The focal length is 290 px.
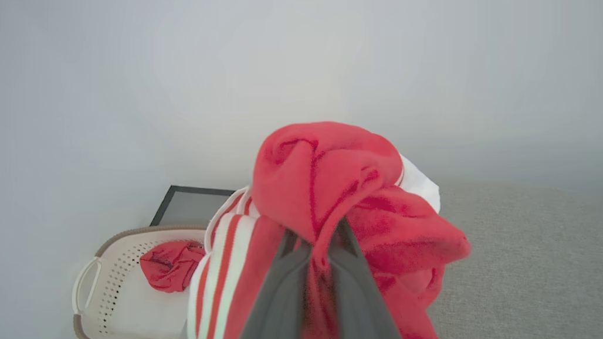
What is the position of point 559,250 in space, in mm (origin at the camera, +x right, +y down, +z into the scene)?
(293, 93, 300)

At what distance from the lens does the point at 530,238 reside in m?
0.31

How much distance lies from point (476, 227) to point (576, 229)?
120 millimetres

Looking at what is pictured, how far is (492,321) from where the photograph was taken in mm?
270

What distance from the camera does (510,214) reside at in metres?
0.34

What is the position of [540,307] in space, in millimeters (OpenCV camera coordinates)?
(242, 141, 269)

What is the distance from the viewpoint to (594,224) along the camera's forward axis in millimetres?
314

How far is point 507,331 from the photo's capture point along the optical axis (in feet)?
0.86

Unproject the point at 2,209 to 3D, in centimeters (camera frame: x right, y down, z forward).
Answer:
(-45.5, 6.1, 44.8)

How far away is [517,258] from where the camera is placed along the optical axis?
30.3cm

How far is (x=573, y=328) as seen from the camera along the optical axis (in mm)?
252

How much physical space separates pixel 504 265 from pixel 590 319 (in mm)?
88

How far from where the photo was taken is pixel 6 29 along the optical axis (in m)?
0.41

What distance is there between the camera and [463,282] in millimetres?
297
